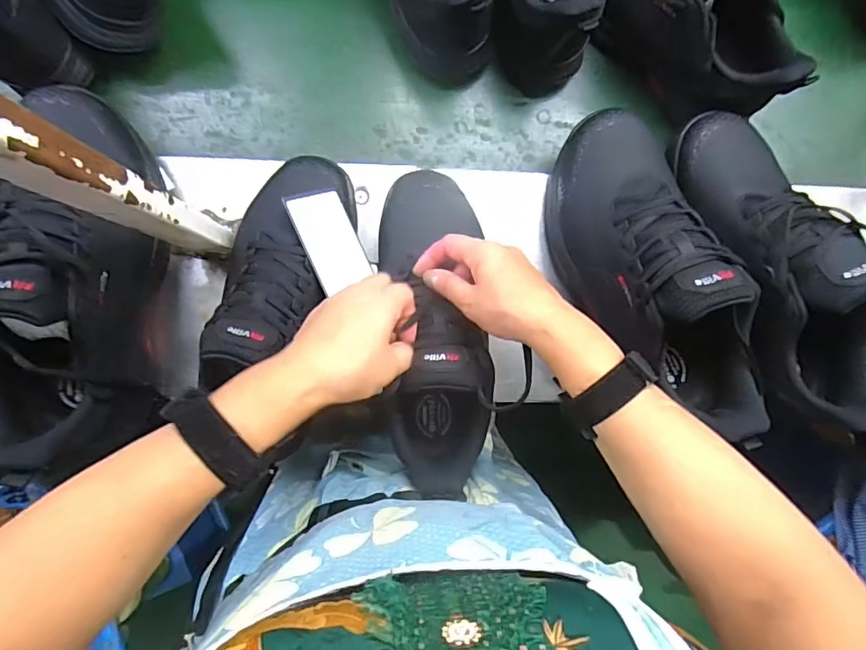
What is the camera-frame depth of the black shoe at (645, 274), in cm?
45.2
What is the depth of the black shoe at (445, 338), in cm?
44.7
